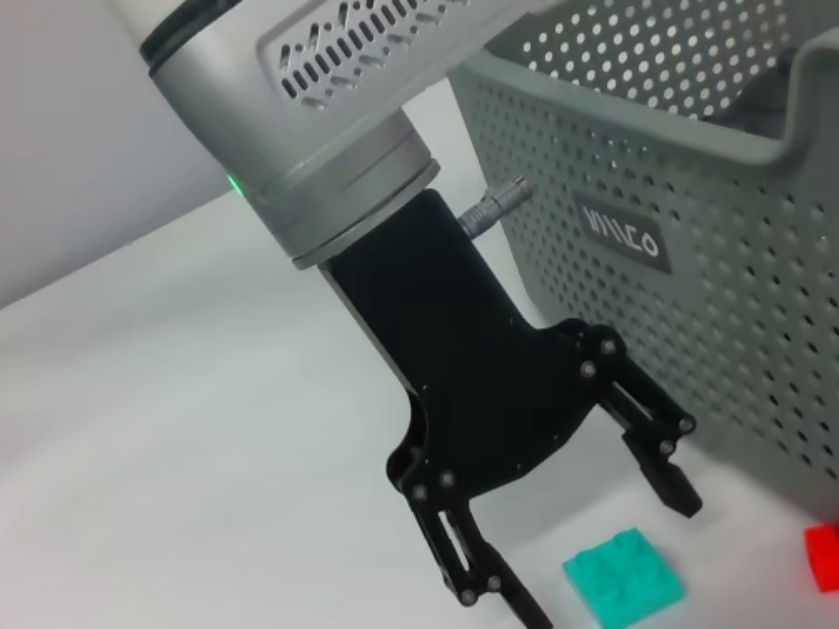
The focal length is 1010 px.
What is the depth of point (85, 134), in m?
0.83
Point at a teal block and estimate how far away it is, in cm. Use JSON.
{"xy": [621, 576], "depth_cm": 36.5}
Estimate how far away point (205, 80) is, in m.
0.25
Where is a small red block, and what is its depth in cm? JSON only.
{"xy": [833, 554], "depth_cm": 33.6}
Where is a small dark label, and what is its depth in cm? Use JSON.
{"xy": [633, 234], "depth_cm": 35.8}
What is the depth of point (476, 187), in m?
0.68
